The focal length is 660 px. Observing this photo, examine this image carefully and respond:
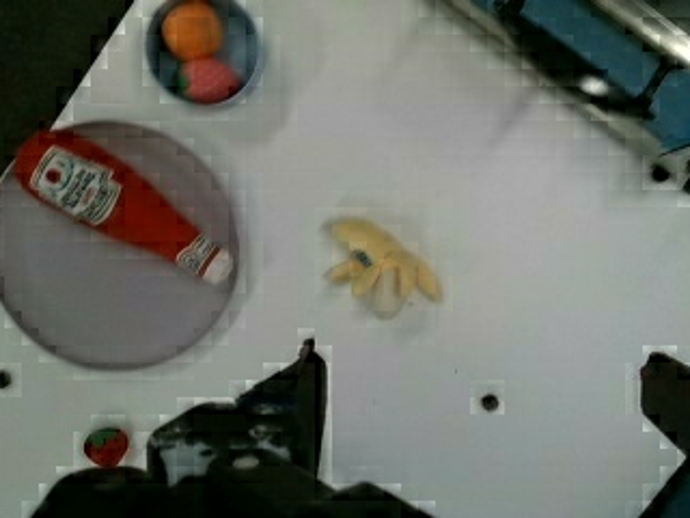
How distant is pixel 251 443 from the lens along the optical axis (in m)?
0.109

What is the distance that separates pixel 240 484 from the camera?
97 mm

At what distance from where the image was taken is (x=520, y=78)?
2.196ft

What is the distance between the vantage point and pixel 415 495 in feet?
2.173

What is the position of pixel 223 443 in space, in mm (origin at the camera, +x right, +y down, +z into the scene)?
(-20, 30, 108)

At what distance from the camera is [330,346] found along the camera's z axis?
2.170 ft

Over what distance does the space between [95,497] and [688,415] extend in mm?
124

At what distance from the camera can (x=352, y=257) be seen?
65.1cm

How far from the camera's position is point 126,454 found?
648 mm

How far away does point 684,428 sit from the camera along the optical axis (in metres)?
0.151

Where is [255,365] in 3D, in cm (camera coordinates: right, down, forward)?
(-8.8, 10.5, 65.5)

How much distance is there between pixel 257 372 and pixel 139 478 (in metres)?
0.568

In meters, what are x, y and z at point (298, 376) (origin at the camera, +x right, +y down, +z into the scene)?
(-0.010, 0.025, 0.139)

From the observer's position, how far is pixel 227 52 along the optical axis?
0.612 metres
